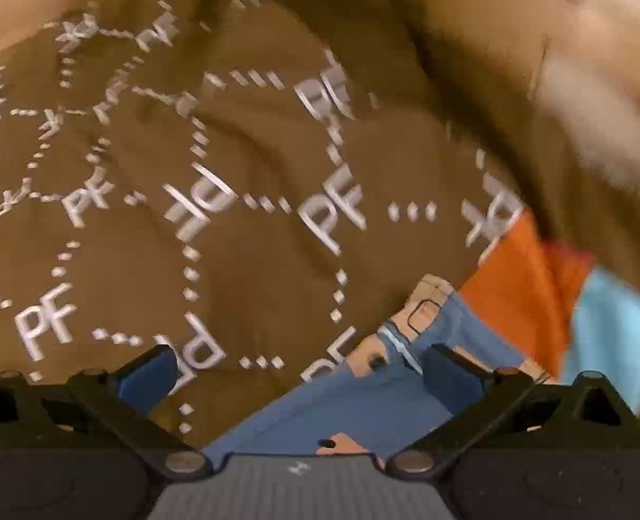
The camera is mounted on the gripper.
1. Which of these is closer to the viewer: the spot at 115,485 or the spot at 162,1?
Should be the spot at 115,485.
2. Which of these is closer to the viewer: the spot at 505,346 or the spot at 5,39?
Should be the spot at 505,346.
3. Which of these is closer to the viewer: the spot at 616,117 or the spot at 2,242?
Should be the spot at 2,242.
4. how far away is the spot at 252,149 from the camera in this shot
No need to be exact.
Close to 0.17m.
